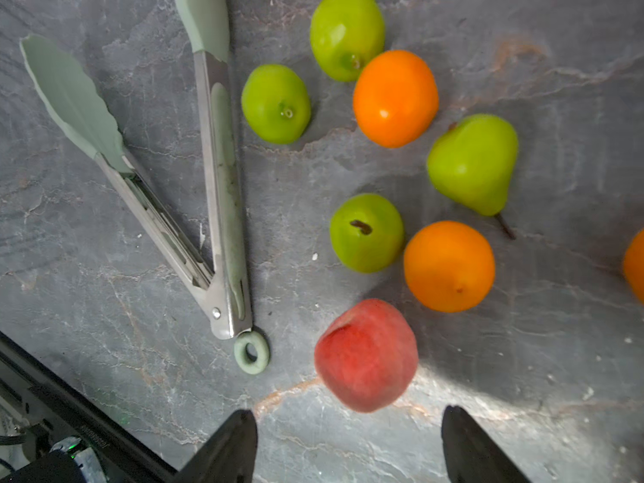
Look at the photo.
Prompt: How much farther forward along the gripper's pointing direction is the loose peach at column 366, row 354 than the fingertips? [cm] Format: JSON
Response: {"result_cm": 1.7}

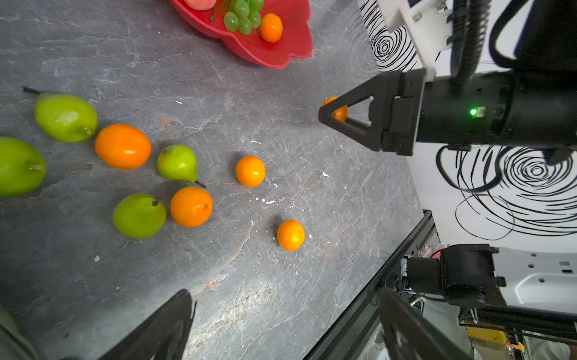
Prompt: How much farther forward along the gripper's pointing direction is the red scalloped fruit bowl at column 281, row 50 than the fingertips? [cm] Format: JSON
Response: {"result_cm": 27.2}

